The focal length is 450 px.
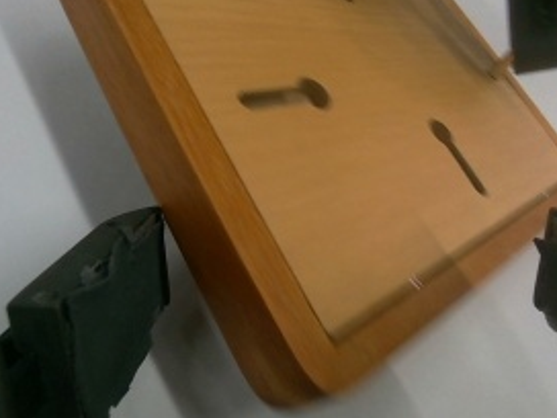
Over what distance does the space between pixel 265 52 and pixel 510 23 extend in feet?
0.370

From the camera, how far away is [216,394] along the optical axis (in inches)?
4.19

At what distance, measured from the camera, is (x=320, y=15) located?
0.127 m

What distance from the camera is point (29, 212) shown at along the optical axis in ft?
0.357

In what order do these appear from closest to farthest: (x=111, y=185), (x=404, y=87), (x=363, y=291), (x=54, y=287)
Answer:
1. (x=54, y=287)
2. (x=363, y=291)
3. (x=111, y=185)
4. (x=404, y=87)

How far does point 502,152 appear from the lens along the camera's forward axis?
15.5cm

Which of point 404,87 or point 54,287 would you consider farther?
point 404,87

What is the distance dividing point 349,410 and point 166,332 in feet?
0.169

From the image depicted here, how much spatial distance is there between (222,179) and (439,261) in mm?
64

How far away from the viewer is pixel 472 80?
6.63 inches

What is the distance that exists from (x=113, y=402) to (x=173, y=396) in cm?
3.3

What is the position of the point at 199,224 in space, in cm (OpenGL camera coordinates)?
(-1.4, -0.3, -7.9)

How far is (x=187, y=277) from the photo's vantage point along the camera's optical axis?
111mm

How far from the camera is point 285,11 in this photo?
0.115 meters

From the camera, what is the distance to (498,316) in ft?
0.495

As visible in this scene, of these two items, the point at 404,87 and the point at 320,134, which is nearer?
the point at 320,134

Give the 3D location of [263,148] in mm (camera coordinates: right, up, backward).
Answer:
(-3, 12, -87)

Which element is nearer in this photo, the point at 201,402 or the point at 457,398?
the point at 201,402

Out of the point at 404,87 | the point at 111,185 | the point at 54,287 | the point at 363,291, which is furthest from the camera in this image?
the point at 404,87

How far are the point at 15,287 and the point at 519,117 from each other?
180mm

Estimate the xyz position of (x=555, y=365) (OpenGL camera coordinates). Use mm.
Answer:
(99, -56, -151)

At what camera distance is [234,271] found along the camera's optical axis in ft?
0.284

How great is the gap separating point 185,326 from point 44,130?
0.062 metres
